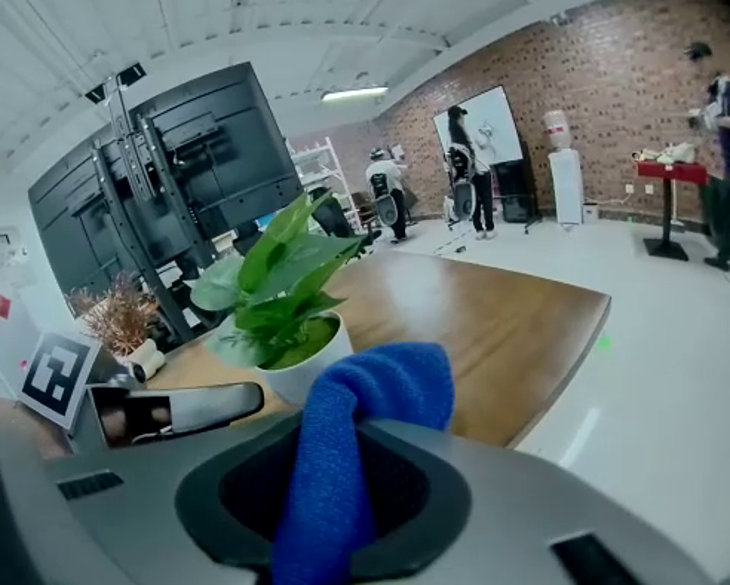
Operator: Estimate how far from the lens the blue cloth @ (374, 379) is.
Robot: The blue cloth @ (374, 379) sits about 4.0 in away.
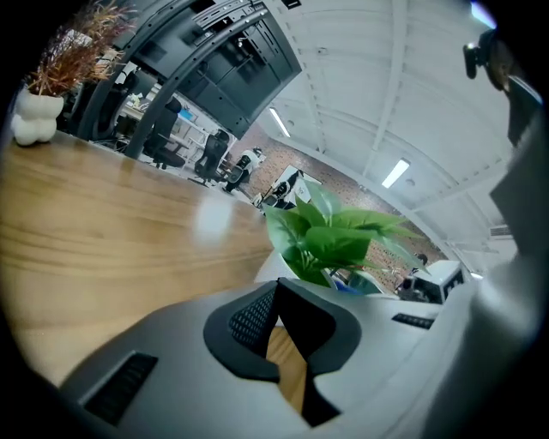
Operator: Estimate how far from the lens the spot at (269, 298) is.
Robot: The spot at (269, 298) sits about 3.4 in away.
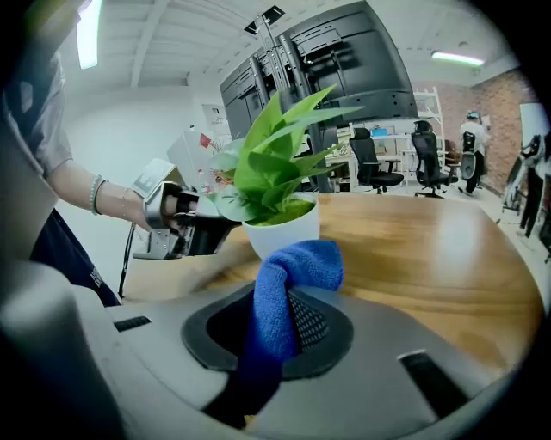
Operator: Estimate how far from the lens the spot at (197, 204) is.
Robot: The spot at (197, 204) sits about 6.5 in away.
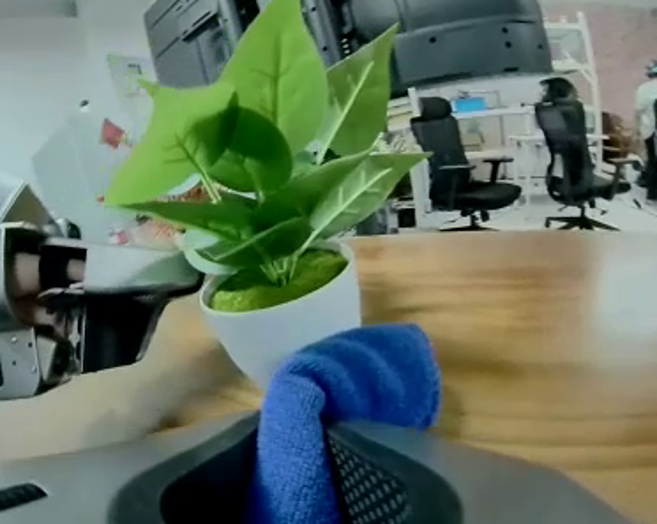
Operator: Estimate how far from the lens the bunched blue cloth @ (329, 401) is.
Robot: The bunched blue cloth @ (329, 401) sits about 3.8 in away.
